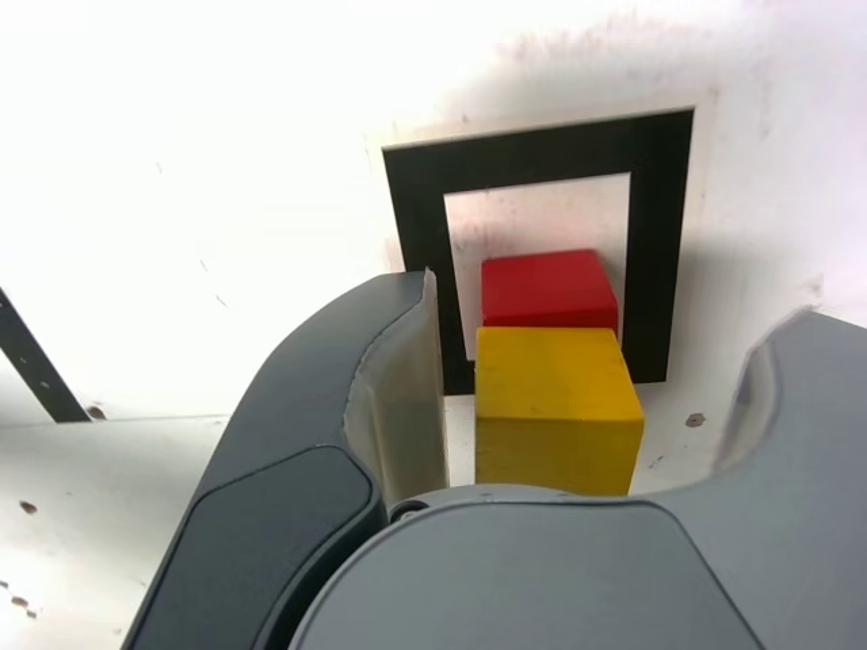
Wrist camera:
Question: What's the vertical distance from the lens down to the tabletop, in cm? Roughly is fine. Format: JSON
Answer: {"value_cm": 18}

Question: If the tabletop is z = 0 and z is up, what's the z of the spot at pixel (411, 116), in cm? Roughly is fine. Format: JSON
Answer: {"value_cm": 0}

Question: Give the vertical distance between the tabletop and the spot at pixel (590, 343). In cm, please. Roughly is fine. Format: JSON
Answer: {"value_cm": 5}

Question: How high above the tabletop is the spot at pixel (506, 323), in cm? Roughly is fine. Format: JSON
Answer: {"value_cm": 4}

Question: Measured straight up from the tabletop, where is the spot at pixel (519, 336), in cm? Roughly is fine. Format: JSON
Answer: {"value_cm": 5}

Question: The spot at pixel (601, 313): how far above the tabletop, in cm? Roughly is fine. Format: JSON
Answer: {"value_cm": 4}

